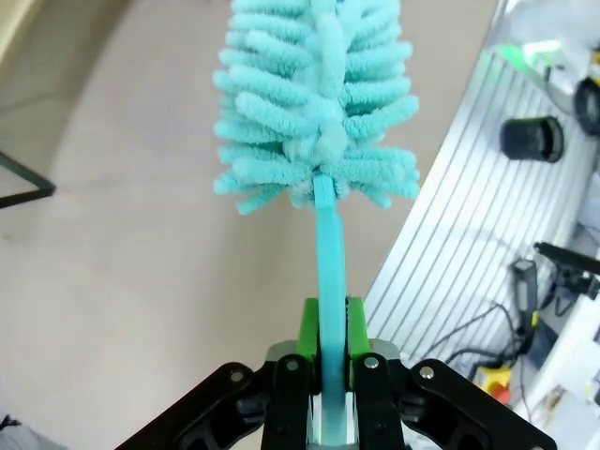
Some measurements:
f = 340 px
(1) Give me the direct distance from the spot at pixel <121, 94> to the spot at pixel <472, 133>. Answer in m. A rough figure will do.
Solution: about 0.52 m
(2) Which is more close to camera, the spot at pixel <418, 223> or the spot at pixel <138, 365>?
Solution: the spot at pixel <138, 365>
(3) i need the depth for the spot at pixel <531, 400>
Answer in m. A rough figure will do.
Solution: about 0.55 m
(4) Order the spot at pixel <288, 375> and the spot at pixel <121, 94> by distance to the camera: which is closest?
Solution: the spot at pixel <288, 375>
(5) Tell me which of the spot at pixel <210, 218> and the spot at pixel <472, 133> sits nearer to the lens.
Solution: the spot at pixel <210, 218>
